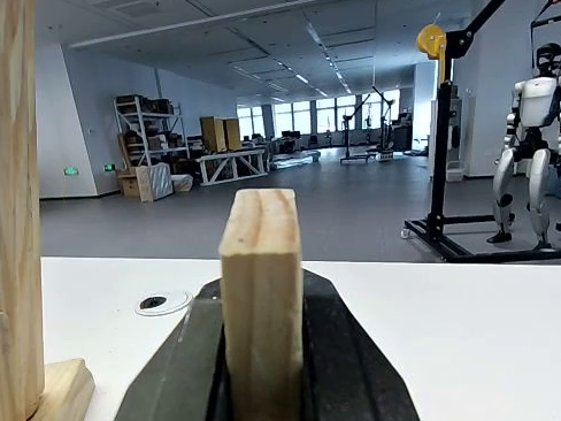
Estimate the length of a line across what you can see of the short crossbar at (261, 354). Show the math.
Real span ≈ 1.3 cm
Opposite edges: (225, 354), (301, 354)
Apparent span = 301 − 225 = 76 px
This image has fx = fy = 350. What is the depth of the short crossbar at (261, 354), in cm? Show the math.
Distance = focal length × real span / apparent span = 350 × 1.3 / 76 = 6.0 cm
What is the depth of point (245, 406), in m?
0.062
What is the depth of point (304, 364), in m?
0.061
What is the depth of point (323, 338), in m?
0.064
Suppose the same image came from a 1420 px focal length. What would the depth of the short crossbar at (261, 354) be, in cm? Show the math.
Distance = focal length × real span / apparent span = 1420 × 1.3 / 76 = 24.3 cm
